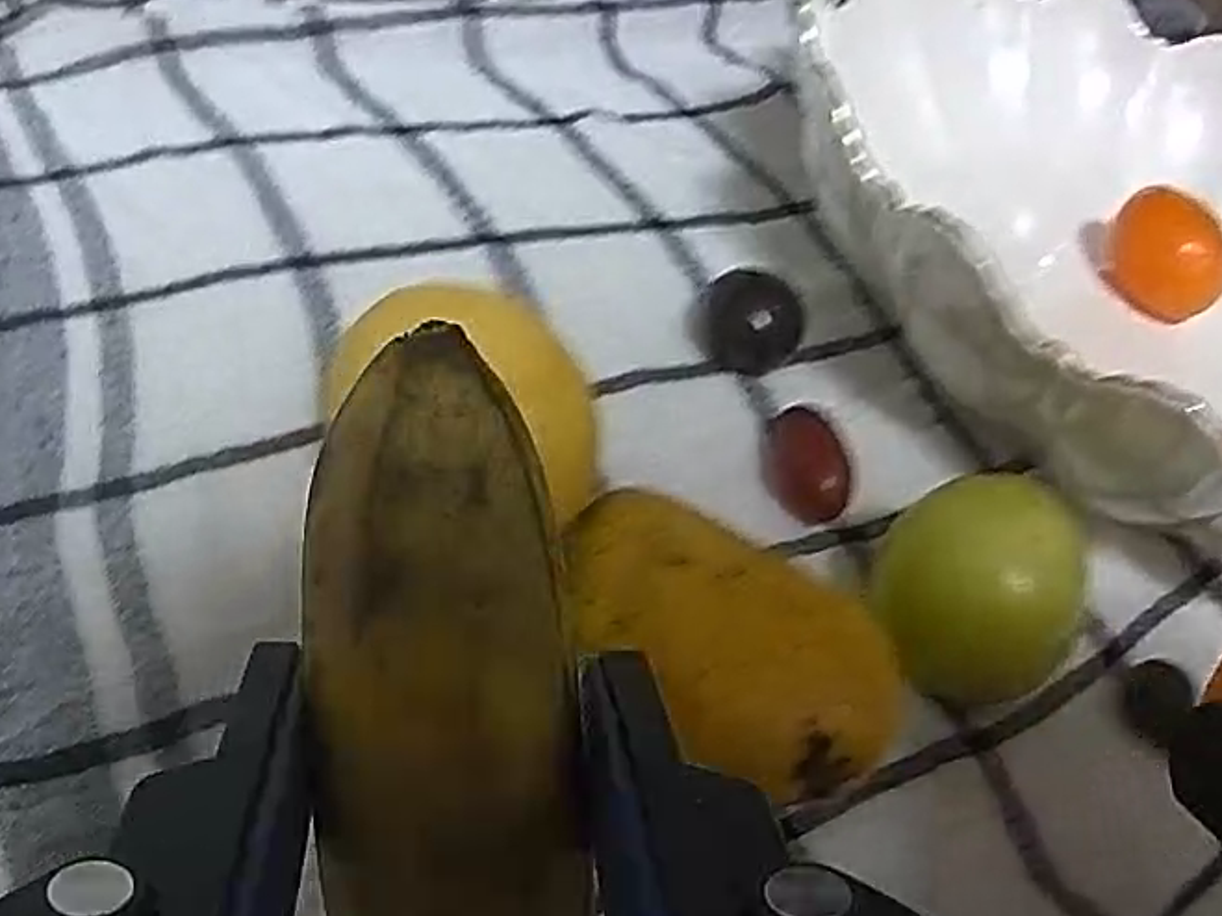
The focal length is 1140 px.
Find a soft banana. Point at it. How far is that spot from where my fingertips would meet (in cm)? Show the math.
Where the fingertips would meet: at (444, 686), depth ~ 13.1 cm
Soft banana: at (455, 866), depth ~ 9.9 cm
Forward = object depth - fingertip depth = 9.9 - 13.1 = -3.2 cm
Right of the fingertips ~ 0.1 cm
Down from the fingertips ~ 0.9 cm
Distance = sqrt(forward**2 + right**2 + down**2) = sqrt((-3.2)**2 + 0.1**2 + 0.9**2) = 3.3 cm
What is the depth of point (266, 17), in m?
0.398
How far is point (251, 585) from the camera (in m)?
0.231
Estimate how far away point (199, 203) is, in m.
0.321
